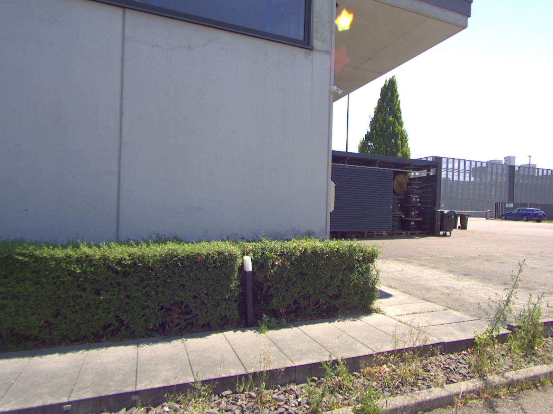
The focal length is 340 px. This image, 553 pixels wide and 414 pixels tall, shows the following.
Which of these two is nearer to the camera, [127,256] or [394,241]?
[127,256]

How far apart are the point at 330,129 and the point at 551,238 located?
1493 centimetres

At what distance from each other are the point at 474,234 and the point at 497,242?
321 cm

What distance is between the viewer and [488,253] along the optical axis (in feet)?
33.1

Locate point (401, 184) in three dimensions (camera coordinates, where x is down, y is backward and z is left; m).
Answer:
(-1.17, -18.04, -6.60)

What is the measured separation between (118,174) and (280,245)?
222 cm

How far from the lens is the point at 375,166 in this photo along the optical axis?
50.8 ft

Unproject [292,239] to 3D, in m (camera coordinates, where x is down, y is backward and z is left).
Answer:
(0.43, -4.59, -0.22)

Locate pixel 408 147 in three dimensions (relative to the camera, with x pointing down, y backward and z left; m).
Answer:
(-3.80, -22.50, -8.67)

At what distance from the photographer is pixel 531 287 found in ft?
19.4

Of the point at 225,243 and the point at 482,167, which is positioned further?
the point at 482,167

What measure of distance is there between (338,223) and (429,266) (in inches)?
270

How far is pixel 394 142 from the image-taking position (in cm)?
2124

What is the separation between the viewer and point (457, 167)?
180 feet

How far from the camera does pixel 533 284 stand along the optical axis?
19.7 ft

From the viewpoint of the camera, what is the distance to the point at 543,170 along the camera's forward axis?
62.9 m

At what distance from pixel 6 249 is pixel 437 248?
1105cm

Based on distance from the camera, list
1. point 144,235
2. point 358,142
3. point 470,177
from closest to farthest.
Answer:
1. point 144,235
2. point 358,142
3. point 470,177

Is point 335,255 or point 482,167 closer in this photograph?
point 335,255

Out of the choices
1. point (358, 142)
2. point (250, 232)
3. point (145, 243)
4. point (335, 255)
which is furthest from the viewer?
point (358, 142)

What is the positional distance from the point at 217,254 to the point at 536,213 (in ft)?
139

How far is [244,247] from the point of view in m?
3.93

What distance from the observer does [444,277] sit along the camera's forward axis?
21.8 ft
